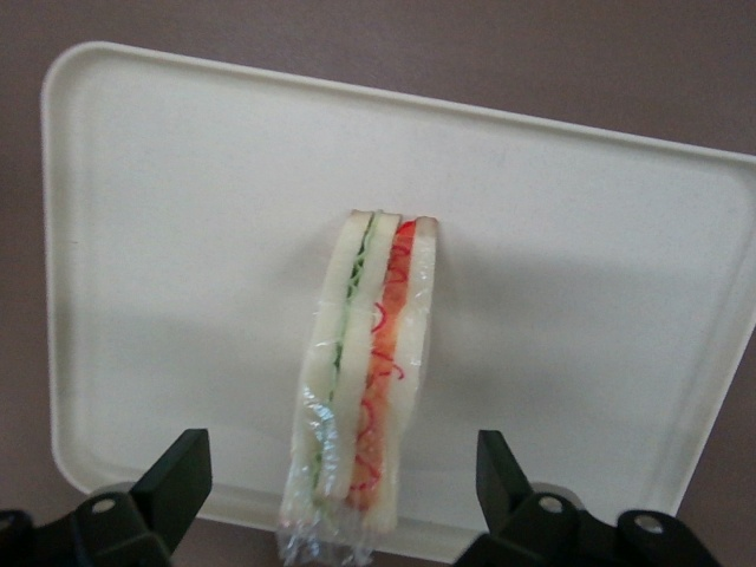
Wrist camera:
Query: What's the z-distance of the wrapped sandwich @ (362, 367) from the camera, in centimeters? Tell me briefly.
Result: Close to 18.4 cm.
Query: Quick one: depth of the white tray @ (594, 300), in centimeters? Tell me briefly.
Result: 24.8 cm from the camera.
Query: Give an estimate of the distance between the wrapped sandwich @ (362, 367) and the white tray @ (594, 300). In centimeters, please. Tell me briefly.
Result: 14.1 cm
